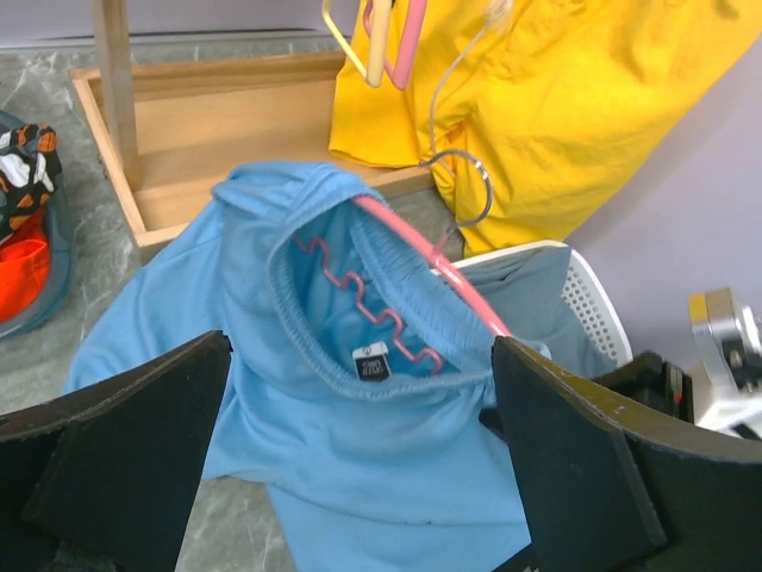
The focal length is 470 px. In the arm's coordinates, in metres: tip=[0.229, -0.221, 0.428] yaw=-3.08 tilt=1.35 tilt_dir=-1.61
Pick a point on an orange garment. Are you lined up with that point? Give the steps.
Orange garment: pixel (25, 253)
Going straight down, the gripper lands at: (226, 450)
Error right in the picture ≈ -0.204 m
Error up in the picture ≈ 0.159 m
Picture right, in the arm's axes = (cos(yaw), sin(yaw)) = (cos(-3.08), sin(-3.08)) = (-0.998, -0.062)
Picture up, in the arm's axes = (-sin(yaw), cos(yaw)) = (0.062, -0.998)
Move = error right · picture right + error up · picture up = -0.204 · (-0.998, -0.062) + 0.159 · (0.062, -0.998) = (0.213, -0.146) m
Target = tip + move = (0.229, -0.221) + (0.213, -0.146) = (0.442, -0.367) m
Distance to move = √(0.213² + (-0.146)²) = 0.258 m
Lined up (within 0.02 m)? 0.258 ≥ 0.02, so no
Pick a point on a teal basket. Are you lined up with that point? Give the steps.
Teal basket: pixel (60, 229)
Going straight down, the gripper lands at: (226, 450)
Error right in the picture ≈ -0.183 m
Error up in the picture ≈ 0.188 m
Picture right, in the arm's axes = (cos(yaw), sin(yaw)) = (cos(-3.08), sin(-3.08)) = (-0.998, -0.062)
Picture up, in the arm's axes = (-sin(yaw), cos(yaw)) = (0.062, -0.998)
Move = error right · picture right + error up · picture up = -0.183 · (-0.998, -0.062) + 0.188 · (0.062, -0.998) = (0.194, -0.176) m
Target = tip + move = (0.229, -0.221) + (0.194, -0.176) = (0.423, -0.397) m
Distance to move = √(0.194² + (-0.176)²) = 0.262 m
Lined up (within 0.02 m)? 0.262 ≥ 0.02, so no
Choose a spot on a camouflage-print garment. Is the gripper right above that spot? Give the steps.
Camouflage-print garment: pixel (30, 166)
Going straight down, the gripper lands at: (226, 450)
Error right in the picture ≈ -0.212 m
Error up in the picture ≈ 0.228 m
Picture right, in the arm's axes = (cos(yaw), sin(yaw)) = (cos(-3.08), sin(-3.08)) = (-0.998, -0.062)
Picture up, in the arm's axes = (-sin(yaw), cos(yaw)) = (0.062, -0.998)
Move = error right · picture right + error up · picture up = -0.212 · (-0.998, -0.062) + 0.228 · (0.062, -0.998) = (0.226, -0.214) m
Target = tip + move = (0.229, -0.221) + (0.226, -0.214) = (0.455, -0.435) m
Distance to move = √(0.226² + (-0.214)²) = 0.311 m
Lined up (within 0.02 m)? 0.311 ≥ 0.02, so no
